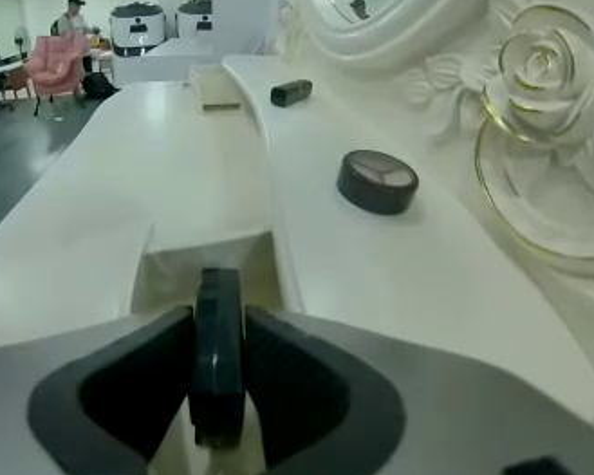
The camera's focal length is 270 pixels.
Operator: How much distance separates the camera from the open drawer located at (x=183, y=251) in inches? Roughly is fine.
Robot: 6
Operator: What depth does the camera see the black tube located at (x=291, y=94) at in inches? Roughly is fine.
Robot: 11
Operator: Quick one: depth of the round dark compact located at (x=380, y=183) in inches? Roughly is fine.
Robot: 6
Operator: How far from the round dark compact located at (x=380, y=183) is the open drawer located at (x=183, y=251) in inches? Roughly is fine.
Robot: 5
